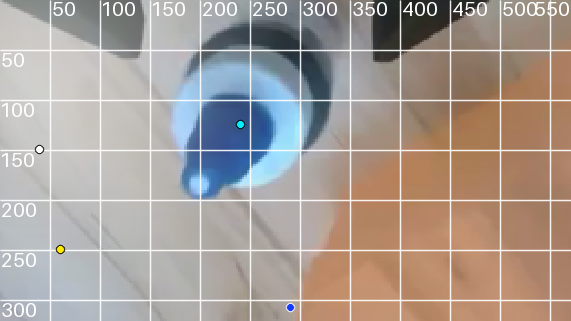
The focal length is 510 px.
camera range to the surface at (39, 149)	21.9 centimetres.
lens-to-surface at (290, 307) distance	23.4 centimetres.
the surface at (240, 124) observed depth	9.2 centimetres.
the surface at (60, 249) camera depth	23.9 centimetres.
